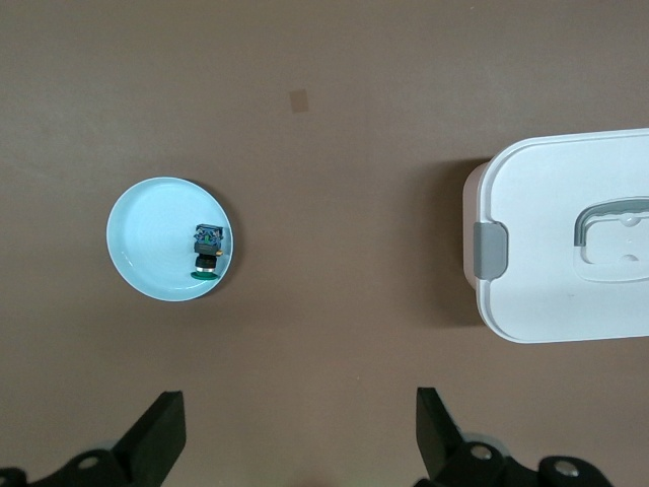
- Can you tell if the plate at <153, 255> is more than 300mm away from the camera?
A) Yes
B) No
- A)
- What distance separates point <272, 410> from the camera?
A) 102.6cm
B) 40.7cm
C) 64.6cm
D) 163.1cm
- C)
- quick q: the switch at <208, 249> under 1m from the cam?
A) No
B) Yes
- B)
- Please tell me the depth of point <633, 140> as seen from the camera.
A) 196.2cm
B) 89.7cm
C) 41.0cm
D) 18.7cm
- C)
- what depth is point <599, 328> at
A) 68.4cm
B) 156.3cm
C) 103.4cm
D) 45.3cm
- D)
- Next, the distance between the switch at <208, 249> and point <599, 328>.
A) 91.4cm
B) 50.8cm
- B)
